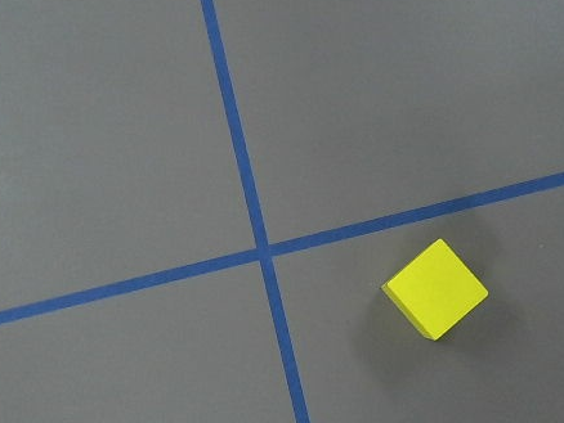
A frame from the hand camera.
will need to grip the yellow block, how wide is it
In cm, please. About 5.4 centimeters
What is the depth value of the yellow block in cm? About 41.4 centimeters
